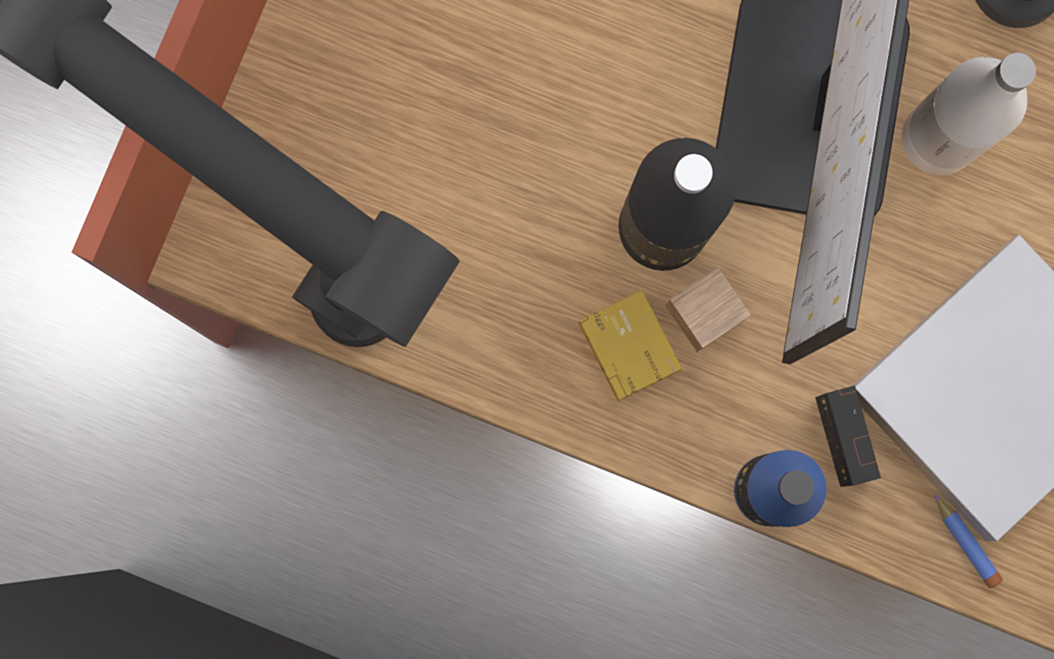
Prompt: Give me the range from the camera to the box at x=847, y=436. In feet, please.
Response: 6.2 feet

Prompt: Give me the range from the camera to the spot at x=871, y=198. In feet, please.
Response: 5.0 feet

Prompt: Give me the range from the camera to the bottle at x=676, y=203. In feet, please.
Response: 5.6 feet

